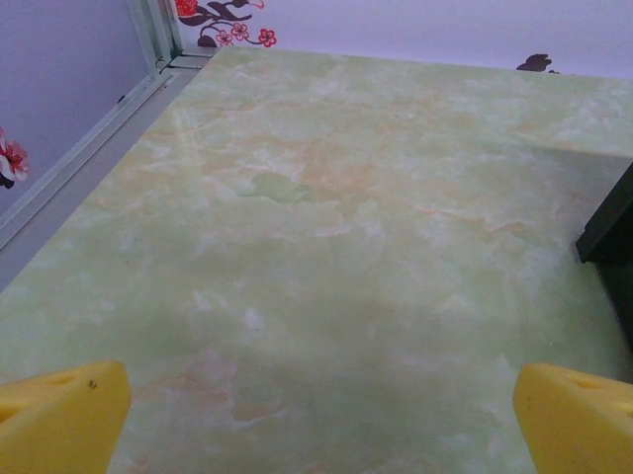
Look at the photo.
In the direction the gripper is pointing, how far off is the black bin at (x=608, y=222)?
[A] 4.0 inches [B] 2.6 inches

A

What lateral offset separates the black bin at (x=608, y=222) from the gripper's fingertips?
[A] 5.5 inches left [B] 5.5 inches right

B

